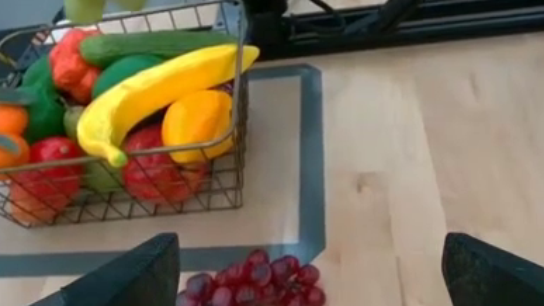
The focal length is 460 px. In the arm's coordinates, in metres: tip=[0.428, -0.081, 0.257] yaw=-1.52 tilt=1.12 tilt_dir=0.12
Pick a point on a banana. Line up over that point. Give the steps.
Banana: at (160, 94)
Where the gripper would land: below the picture
Error right in the picture ≈ -0.123 m
Error up in the picture ≈ 0.264 m
Picture right, in the arm's axes = (cos(yaw), sin(yaw)) = (cos(-1.52), sin(-1.52)) = (0.051, -0.999)
Picture up, in the arm's axes = (-sin(yaw), cos(yaw)) = (0.999, 0.051)
Move = error right × picture right + error up × picture up = -0.123 × (0.051, -0.999) + 0.264 × (0.999, 0.051) = (0.257, 0.136) m
Goal = tip + move = (0.428, -0.081) + (0.257, 0.136) = (0.685, 0.055) m
Length of the move = √(0.257² + 0.136²) = 0.291 m
Lined up already (within 0.02 m)? 0.291 ≥ 0.02, so no
